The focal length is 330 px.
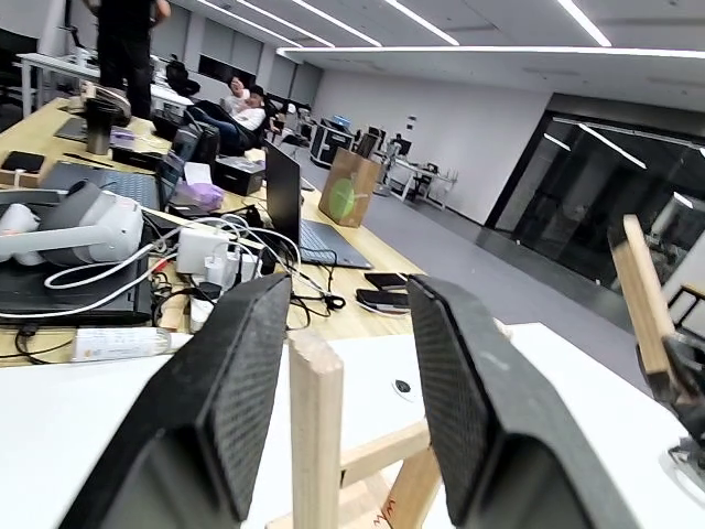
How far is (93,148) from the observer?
111.1 centimetres

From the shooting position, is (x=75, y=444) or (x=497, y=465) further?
(x=75, y=444)

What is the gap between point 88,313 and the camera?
44.1cm

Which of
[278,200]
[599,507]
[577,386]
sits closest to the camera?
[599,507]

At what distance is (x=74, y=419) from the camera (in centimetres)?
33.1

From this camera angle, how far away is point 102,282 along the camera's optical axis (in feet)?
1.627

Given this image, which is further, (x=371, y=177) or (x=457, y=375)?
(x=371, y=177)

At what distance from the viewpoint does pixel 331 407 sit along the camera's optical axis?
181mm

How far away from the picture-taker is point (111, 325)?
0.461m

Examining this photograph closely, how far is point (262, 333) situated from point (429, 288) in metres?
0.040

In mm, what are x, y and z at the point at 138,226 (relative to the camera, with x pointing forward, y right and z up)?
(545, -345, 75)

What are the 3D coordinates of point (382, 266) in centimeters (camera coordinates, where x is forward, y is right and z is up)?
(105.8, 10.2, 2.2)

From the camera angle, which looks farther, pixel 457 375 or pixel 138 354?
pixel 138 354

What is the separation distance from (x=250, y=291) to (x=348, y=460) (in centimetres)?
20.2

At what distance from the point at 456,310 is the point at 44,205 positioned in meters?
0.731

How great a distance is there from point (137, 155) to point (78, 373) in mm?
1009

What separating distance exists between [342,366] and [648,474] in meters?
0.681

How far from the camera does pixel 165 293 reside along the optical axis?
557 mm

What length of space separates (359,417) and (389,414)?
49 mm

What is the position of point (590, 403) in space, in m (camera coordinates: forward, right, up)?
(0.693, 0.498, -0.272)

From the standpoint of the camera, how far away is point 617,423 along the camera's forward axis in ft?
2.147

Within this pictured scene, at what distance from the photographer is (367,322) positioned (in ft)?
2.328

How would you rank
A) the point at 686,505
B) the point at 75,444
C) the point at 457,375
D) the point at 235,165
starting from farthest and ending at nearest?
1. the point at 235,165
2. the point at 686,505
3. the point at 75,444
4. the point at 457,375
